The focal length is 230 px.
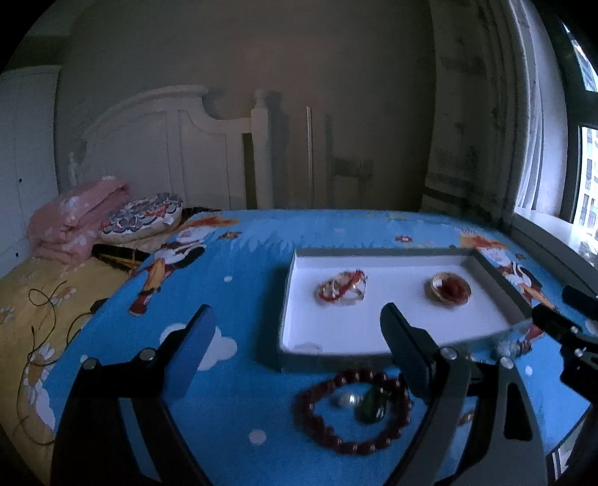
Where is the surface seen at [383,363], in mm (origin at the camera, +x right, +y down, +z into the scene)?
(68, 95, 159)

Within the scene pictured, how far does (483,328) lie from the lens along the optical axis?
18.8 cm

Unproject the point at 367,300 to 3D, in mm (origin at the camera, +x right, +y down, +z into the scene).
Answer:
(81, 63, 255)

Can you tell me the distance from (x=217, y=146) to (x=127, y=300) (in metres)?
0.847

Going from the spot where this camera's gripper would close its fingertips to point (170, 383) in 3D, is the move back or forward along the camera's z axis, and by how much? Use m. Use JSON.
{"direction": "back", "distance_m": 0.071}

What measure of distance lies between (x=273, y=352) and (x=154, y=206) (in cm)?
75.7

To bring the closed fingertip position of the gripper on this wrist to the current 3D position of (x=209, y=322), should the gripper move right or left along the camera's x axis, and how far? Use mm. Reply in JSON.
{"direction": "left", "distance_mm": 44}

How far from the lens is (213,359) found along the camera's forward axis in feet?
0.609

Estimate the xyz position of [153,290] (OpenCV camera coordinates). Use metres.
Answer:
(-0.205, 0.063, 0.276)

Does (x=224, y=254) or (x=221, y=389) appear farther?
(x=224, y=254)

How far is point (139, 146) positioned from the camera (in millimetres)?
907

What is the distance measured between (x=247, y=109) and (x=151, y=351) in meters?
1.035

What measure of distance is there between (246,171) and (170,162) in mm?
401

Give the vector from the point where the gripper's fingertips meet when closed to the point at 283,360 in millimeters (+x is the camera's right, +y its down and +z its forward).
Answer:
(-11, 55, 35)

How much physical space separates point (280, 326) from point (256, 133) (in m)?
0.875

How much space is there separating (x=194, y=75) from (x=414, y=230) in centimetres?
112.7

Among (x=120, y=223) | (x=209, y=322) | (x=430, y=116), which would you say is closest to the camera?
(x=209, y=322)

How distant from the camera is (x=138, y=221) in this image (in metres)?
0.637

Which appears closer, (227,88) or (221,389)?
(221,389)

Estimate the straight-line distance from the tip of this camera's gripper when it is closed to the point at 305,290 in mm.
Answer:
145

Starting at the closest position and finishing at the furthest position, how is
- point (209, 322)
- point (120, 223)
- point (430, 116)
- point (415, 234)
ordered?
point (209, 322) < point (415, 234) < point (120, 223) < point (430, 116)

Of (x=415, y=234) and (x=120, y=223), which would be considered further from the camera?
(x=120, y=223)

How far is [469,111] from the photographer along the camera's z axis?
0.506 metres

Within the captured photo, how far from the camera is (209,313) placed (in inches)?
4.19

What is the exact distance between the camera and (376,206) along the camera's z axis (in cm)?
99.6

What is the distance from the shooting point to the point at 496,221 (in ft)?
1.526

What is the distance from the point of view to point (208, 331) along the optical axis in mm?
102
